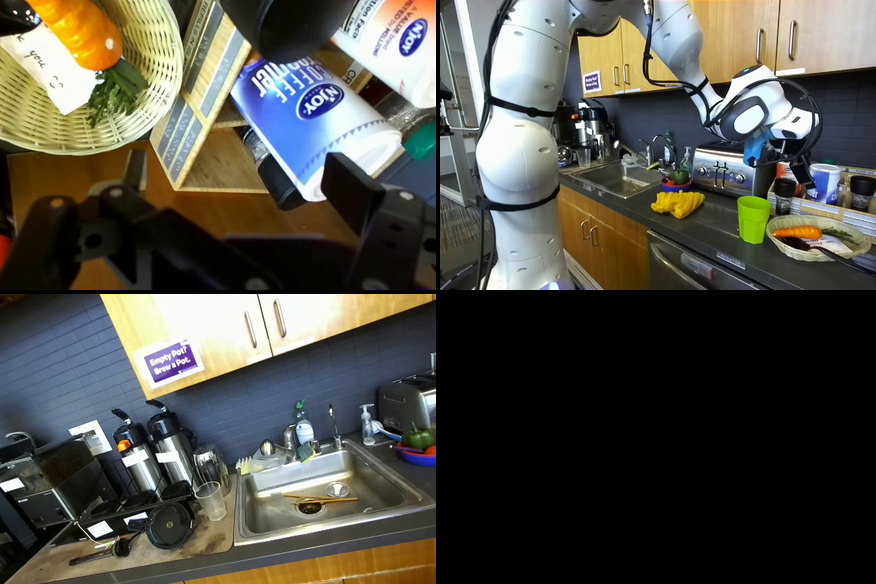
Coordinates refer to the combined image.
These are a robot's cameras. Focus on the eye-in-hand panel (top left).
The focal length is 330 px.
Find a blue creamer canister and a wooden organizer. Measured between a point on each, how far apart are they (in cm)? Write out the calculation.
Blue creamer canister: at (306, 121), depth ≈ 22.7 cm
Wooden organizer: at (220, 164), depth ≈ 41.4 cm
Difference in the image plane ≈ 6.1 cm
Depth difference = 41.4 - 22.7 = 18.7 cm
Straight-line distance = √(difference in the image plane² + depth difference²) = √(6.1² + 18.7²) = 19.7 cm
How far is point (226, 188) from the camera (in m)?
0.383
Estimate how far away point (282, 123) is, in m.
0.241
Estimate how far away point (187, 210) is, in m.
0.351
